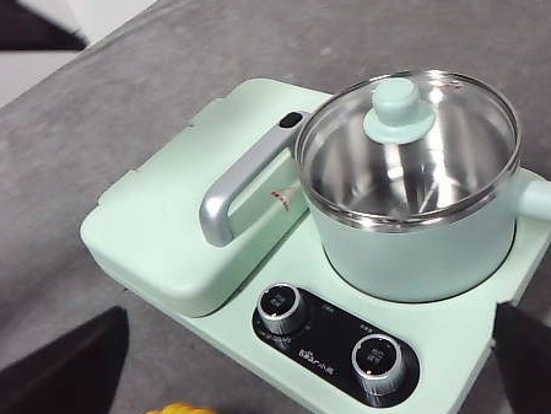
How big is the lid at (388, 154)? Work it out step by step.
Real size ≈ 15.3 cm
Edges: (301, 172), (520, 128)
Apparent size = √((520 − 301)² + (172 − 128)²) = 223 px
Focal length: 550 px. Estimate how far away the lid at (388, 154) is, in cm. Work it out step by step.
Depth = focal length × real size / apparent size = 550 × 15.3 / 223 = 37.7 cm
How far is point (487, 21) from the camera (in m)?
0.734
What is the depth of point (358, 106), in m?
0.426
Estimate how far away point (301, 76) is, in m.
0.750
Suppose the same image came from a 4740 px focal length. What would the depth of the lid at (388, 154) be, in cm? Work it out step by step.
Depth = focal length × real size / apparent size = 4740 × 15.3 / 223 = 325.2 cm
